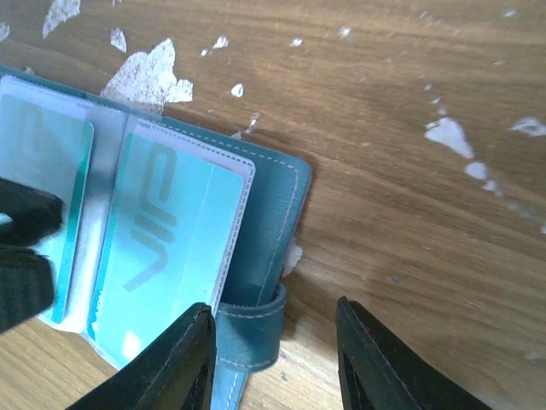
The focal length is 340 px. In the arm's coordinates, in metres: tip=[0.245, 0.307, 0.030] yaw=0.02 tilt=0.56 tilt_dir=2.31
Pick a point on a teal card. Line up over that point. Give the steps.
Teal card: at (175, 200)
Going straight down, the gripper lands at: (286, 311)
Gap right in the picture ≈ -0.036 m
Gap up in the picture ≈ 0.035 m
Picture right, in the arm's axes = (cos(yaw), sin(yaw)) = (cos(0.02), sin(0.02)) = (1.000, 0.020)
Picture up, in the arm's axes = (-sin(yaw), cos(yaw)) = (-0.020, 1.000)
Move = gap right × picture right + gap up × picture up = -0.036 × (1.000, 0.020) + 0.035 × (-0.020, 1.000) = (-0.037, 0.034) m
New position = tip + move = (0.245, 0.307) + (-0.037, 0.034) = (0.208, 0.341) m
Distance to move = √((-0.037)² + 0.034²) = 0.050 m
Lined up before the move (within 0.02 m)? 0.050 ≥ 0.02, so no
